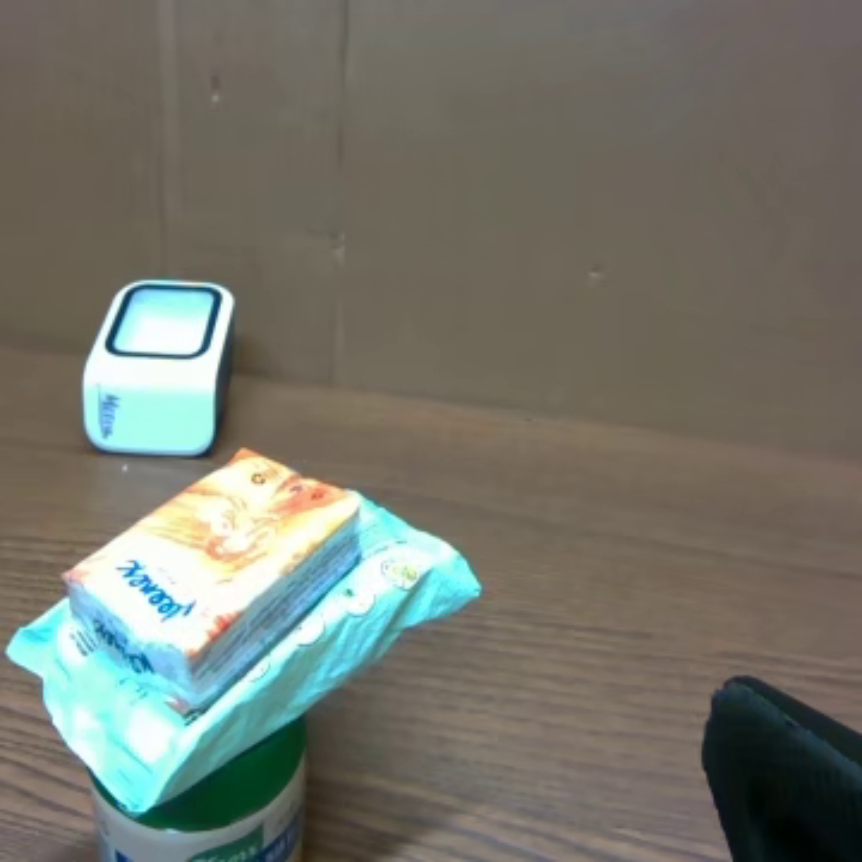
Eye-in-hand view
Operator: What is the packet at (149, 743)'s position relative to the fingertips, in the tool frame? Round it.
Robot: left: 5 centimeters, then down: 8 centimeters, then forward: 7 centimeters
